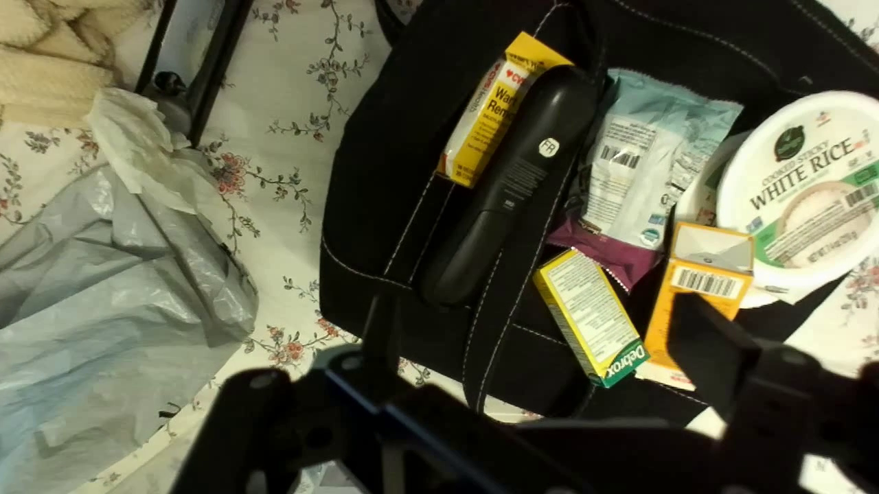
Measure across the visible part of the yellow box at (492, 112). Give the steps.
Real size ≈ 11.7 cm
Opposite edges: (442, 174), (547, 46)
Size in pixels = √((547 - 442)² + (174 - 46)²) = 166 px
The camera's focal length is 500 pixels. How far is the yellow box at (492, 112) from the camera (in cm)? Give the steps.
Distance from the camera = focal length · real size / size in pixels = 500 · 11.7 / 166 = 35.2 cm
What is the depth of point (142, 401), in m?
0.36
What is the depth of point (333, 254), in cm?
35.0
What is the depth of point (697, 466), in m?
0.09
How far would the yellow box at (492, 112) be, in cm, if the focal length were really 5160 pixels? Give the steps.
Distance from the camera = focal length · real size / size in pixels = 5160 · 11.7 / 166 = 363.7 cm
